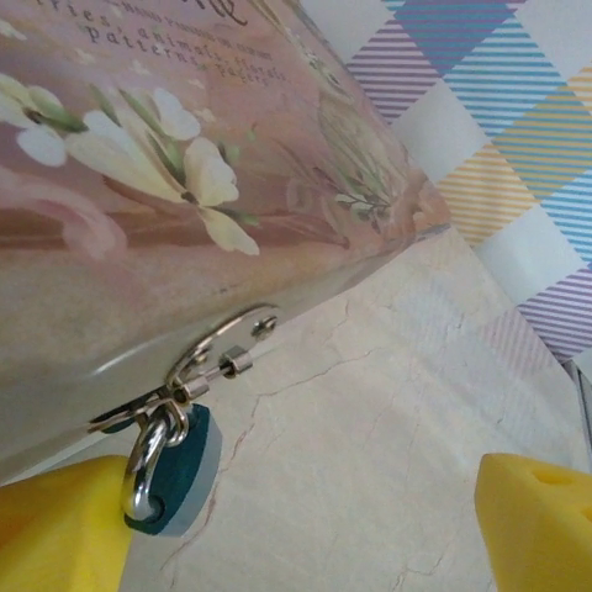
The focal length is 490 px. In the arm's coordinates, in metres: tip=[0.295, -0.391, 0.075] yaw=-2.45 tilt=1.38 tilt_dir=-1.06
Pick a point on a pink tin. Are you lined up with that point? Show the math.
Pink tin: pixel (62, 234)
Going straight down, the gripper lands at: (154, 562)
Error right in the image ~ -0.059 m
Error up in the image ~ 0.003 m
Image right, in the arm's axes = (cos(yaw), sin(yaw)) = (cos(-2.45), sin(-2.45)) = (-0.770, -0.638)
Image up, in the arm's axes = (-sin(yaw), cos(yaw)) = (0.638, -0.770)
Move = error right * image right + error up * image up = -0.059 * (-0.770, -0.638) + 0.003 * (0.638, -0.770) = (0.047, 0.035) m
Target = tip + move = (0.295, -0.391) + (0.047, 0.035) = (0.342, -0.356) m
Distance to move = sqrt(0.047**2 + 0.035**2) = 0.059 m
Lined up (within 0.02 m)? 0.059 >= 0.02, so no
